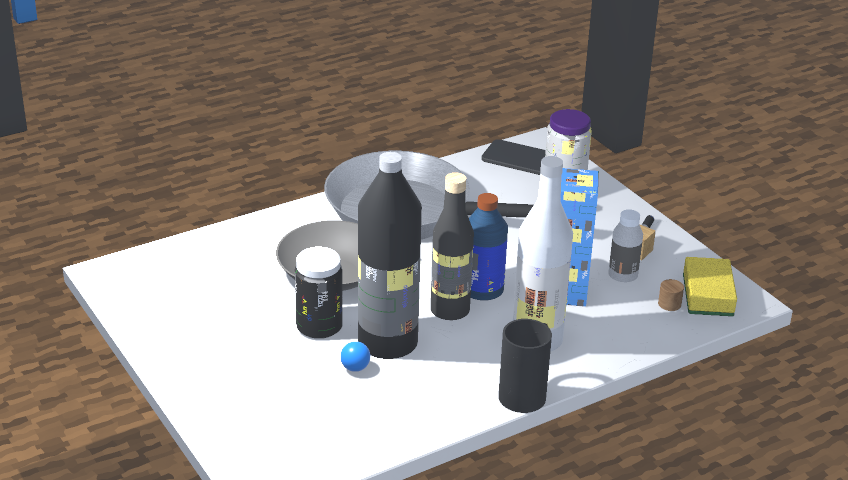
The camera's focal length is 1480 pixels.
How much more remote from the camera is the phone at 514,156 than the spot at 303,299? My estimate is 47 cm.
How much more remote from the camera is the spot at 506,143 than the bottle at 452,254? My estimate is 49 cm.
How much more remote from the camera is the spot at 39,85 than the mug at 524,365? My estimate is 211 cm.
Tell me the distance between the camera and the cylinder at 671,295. Estimated at 223 cm.
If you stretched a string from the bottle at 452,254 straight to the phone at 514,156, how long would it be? That's roughly 50 cm.
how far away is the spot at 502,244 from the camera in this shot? 221 cm or so.
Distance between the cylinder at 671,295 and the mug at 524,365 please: 35 cm or so.
